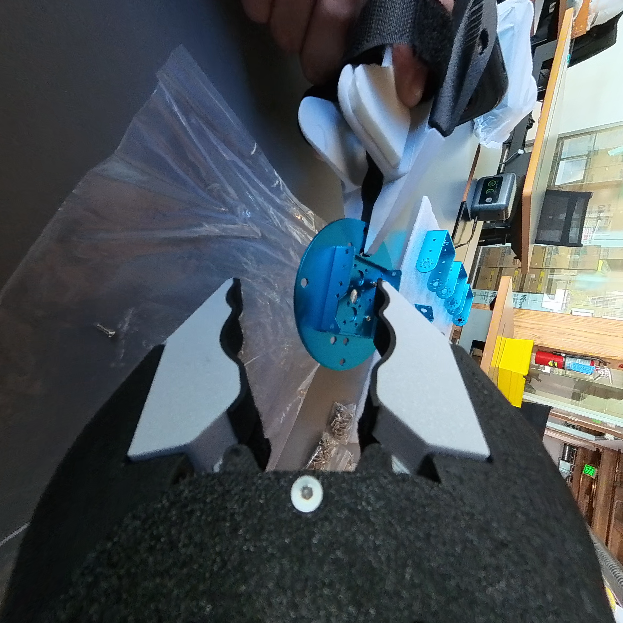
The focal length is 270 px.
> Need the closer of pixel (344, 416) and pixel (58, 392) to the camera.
Pixel (58, 392).
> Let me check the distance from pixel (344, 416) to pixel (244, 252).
19.2 centimetres.
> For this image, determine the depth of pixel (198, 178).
13.5 centimetres.
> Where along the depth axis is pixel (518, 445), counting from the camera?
6.1 centimetres.
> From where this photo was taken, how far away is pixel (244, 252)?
16.2 centimetres.
